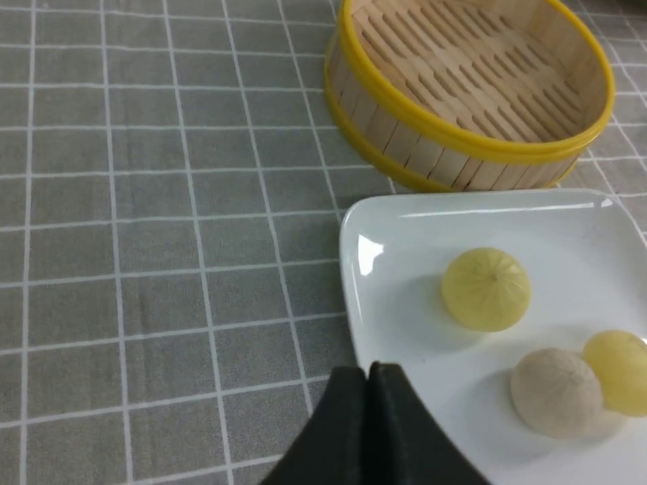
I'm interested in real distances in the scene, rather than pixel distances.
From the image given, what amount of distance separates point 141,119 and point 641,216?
15.43 inches

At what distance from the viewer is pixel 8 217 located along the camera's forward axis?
14.50 inches

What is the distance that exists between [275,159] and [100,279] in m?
0.147

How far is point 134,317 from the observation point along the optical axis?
35.1 centimetres

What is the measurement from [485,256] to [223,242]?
0.165 m

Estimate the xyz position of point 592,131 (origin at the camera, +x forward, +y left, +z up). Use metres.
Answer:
(0.428, -0.190, 0.079)

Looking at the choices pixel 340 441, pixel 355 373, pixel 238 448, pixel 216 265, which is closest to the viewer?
pixel 340 441

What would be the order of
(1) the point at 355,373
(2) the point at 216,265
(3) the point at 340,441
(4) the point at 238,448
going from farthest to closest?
(2) the point at 216,265
(4) the point at 238,448
(1) the point at 355,373
(3) the point at 340,441

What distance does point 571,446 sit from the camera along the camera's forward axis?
357mm

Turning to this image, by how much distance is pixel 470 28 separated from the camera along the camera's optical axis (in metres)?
0.512

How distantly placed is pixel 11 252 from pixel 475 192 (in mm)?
303

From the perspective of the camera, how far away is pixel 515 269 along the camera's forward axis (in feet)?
1.222

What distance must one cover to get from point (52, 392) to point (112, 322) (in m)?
0.047

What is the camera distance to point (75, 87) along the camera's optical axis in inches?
17.05

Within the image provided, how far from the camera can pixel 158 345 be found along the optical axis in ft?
1.130

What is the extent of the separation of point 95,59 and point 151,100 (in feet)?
0.174

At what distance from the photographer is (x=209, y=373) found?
0.342 meters

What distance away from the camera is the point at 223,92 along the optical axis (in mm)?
461

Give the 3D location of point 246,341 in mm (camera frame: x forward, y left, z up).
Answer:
(357, 45, -58)

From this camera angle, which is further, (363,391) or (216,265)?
(216,265)

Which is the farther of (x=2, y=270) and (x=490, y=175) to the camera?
(x=490, y=175)

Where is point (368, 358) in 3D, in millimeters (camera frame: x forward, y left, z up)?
(354, -27, -68)

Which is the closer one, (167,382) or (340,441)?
(340,441)
